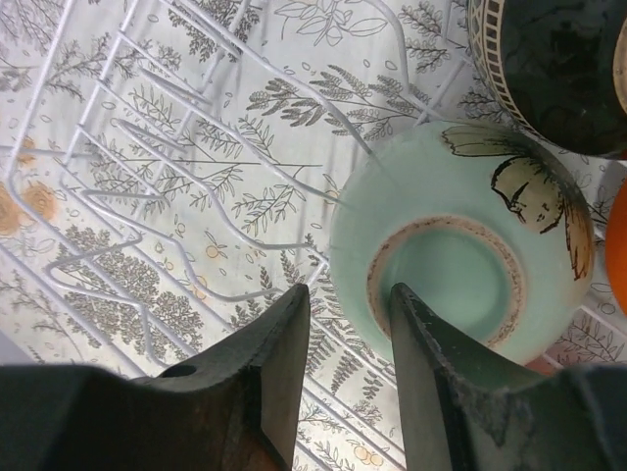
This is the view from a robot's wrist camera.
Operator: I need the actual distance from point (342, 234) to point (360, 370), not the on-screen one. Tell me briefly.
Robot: Estimated: 11.7 centimeters.
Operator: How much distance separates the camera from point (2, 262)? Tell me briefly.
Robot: 34.9 centimeters or so.
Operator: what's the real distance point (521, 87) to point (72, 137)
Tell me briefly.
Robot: Roughly 29.0 centimeters in a straight line.
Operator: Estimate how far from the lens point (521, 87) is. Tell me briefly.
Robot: Estimated at 12.6 centimeters.
